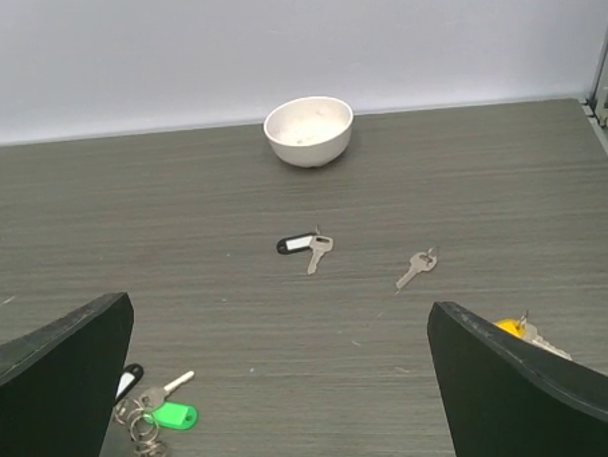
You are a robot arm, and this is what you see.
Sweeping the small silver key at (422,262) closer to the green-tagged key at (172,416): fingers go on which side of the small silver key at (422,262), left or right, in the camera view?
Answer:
right
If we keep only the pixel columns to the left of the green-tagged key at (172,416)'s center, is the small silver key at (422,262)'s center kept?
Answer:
no
